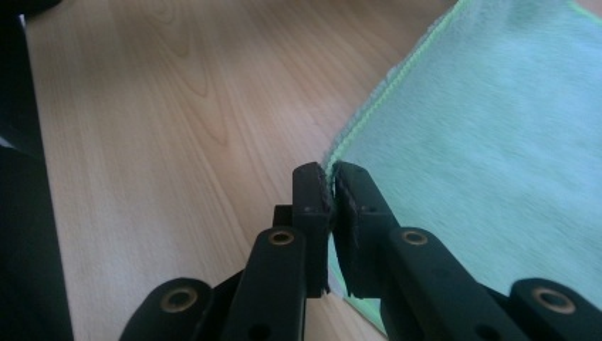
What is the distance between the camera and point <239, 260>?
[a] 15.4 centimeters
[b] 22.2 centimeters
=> a
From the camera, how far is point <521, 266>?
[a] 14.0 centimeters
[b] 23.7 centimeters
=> a
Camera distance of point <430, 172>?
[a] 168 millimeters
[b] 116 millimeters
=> a
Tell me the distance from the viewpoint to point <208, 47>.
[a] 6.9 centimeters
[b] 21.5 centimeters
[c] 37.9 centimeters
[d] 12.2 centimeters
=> b
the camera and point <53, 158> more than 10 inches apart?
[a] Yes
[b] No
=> b
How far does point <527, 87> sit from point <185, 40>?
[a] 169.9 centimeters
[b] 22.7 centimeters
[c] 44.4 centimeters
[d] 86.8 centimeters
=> b
